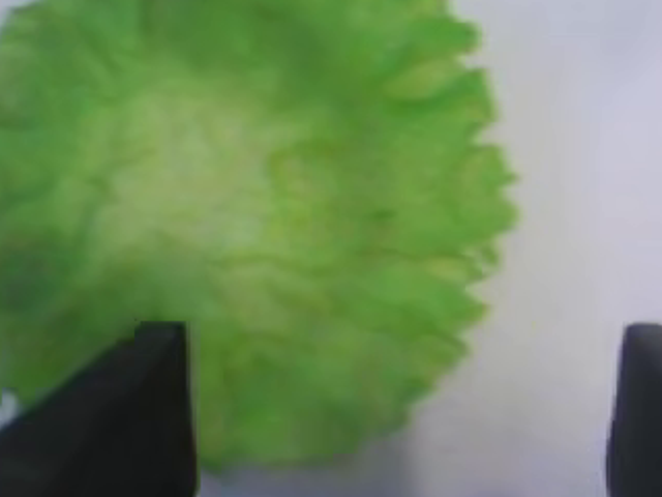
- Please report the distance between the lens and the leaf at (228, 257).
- It's 20.3cm away.
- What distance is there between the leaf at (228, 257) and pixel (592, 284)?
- I get 7.6cm.
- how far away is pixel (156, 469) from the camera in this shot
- About 11.0cm from the camera.
